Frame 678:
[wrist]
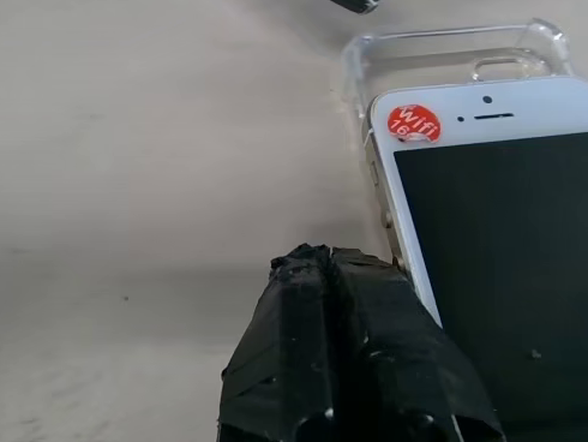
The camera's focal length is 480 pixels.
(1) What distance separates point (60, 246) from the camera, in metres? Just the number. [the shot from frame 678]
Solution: 0.095
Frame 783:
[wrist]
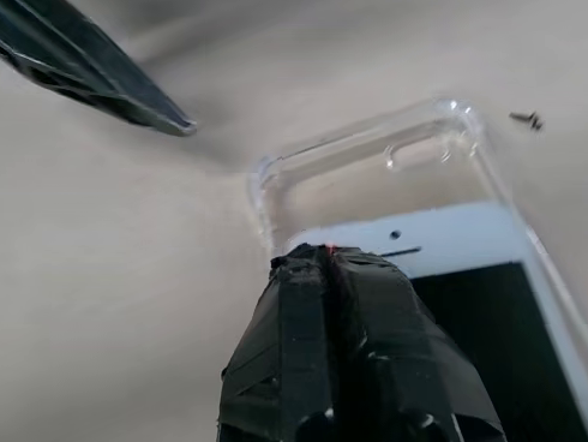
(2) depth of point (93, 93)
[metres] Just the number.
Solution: 0.099
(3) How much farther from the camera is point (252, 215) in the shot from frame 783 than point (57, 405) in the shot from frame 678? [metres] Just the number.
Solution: 0.027
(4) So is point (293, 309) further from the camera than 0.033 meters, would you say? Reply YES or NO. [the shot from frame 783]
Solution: YES
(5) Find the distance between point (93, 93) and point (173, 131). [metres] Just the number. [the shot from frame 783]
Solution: 0.018
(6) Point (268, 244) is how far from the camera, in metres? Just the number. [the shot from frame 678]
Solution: 0.099
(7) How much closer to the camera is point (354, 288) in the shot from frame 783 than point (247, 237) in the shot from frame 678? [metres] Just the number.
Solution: 0.028
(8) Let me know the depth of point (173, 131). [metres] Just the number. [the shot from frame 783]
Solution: 0.106
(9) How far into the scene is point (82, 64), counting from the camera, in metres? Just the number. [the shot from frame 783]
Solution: 0.096
